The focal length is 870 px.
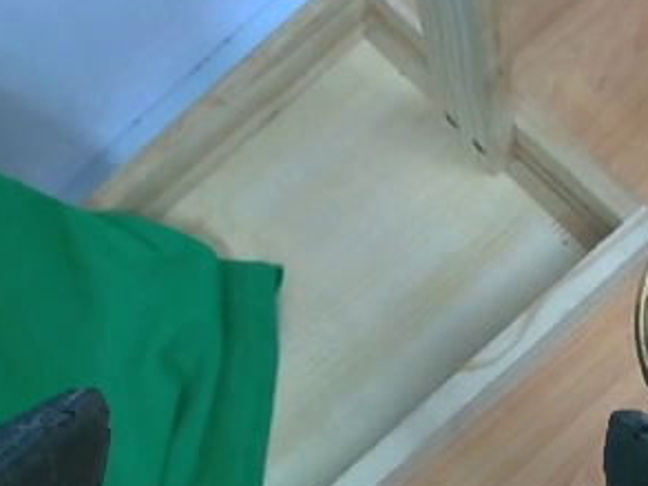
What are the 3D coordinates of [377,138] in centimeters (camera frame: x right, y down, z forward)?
(3.3, -6.3, 52.7)

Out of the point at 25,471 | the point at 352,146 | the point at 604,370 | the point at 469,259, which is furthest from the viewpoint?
the point at 352,146

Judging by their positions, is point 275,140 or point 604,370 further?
point 275,140

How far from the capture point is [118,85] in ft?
1.857

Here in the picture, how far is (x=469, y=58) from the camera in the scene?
1.308ft

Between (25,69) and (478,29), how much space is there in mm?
274

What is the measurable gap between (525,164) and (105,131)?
279mm

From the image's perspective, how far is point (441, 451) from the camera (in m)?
0.464

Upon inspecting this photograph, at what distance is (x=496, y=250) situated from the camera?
48.8 cm

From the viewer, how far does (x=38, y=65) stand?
51.1cm

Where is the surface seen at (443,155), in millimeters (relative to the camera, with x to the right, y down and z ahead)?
(71, -51, 514)

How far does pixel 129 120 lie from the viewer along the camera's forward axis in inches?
23.44

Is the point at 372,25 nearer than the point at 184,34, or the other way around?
the point at 372,25

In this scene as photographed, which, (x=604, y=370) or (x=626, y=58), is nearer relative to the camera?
(x=604, y=370)

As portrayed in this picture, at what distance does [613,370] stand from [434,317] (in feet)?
0.333

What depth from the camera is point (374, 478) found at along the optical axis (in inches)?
16.43

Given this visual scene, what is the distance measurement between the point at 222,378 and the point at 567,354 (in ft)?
0.627

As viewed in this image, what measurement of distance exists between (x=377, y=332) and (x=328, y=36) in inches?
7.11

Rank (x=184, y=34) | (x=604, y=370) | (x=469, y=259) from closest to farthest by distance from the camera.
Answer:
1. (x=604, y=370)
2. (x=469, y=259)
3. (x=184, y=34)

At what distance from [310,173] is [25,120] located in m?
0.175

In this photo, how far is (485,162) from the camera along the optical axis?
496 millimetres

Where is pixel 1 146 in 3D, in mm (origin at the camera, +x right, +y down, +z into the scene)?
(-196, -58, 537)

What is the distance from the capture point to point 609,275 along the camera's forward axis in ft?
1.385
